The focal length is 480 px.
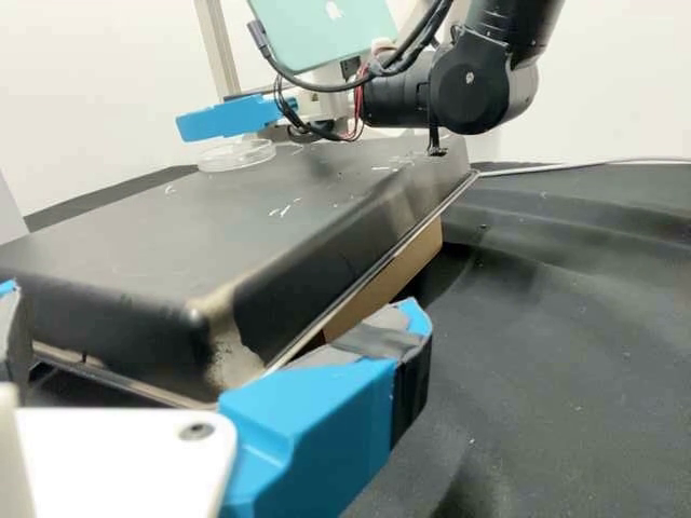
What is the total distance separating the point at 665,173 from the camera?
1.798 feet

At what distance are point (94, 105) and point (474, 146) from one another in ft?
2.639

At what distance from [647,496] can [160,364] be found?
0.217 metres

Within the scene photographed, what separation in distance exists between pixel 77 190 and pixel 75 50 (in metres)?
0.284

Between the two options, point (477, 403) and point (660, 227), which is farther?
point (660, 227)

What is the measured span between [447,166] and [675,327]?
0.670 ft

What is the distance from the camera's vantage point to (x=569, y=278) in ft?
1.242

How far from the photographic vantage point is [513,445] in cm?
24.3

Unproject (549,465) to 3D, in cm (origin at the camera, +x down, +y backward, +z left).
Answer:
(9.6, -22.9, -9.6)

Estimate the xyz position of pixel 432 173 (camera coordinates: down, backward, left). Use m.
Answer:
(-0.071, -0.392, -0.073)

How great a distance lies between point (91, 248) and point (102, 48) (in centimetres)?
93.6

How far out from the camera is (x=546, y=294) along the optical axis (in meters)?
0.363

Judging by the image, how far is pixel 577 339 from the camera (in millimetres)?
310

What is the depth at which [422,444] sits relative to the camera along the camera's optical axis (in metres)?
0.253

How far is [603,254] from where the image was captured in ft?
1.336

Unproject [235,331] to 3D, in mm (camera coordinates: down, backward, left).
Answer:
(30, -206, 46)

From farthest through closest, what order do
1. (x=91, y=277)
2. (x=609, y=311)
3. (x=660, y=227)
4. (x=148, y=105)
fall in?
(x=148, y=105)
(x=660, y=227)
(x=609, y=311)
(x=91, y=277)

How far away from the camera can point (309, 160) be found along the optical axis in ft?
1.477

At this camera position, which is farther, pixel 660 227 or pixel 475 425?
pixel 660 227

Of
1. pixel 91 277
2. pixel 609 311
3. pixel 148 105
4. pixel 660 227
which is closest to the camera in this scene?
pixel 91 277

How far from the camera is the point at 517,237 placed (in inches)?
18.37

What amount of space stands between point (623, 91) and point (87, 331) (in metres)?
0.644

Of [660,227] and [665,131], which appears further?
[665,131]
